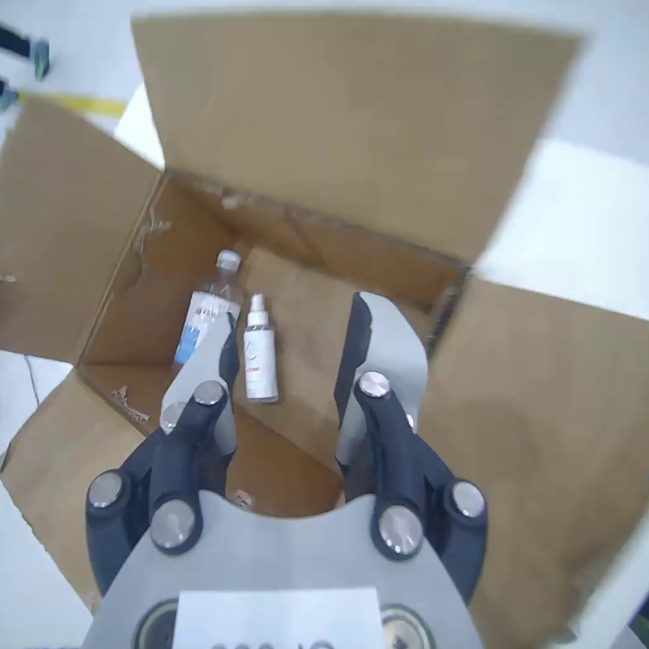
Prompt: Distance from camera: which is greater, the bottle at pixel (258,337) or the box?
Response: the bottle

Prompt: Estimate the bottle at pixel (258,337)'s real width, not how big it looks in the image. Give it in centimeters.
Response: 3.7 cm

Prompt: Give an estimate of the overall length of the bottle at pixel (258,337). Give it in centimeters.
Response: 13.4 cm

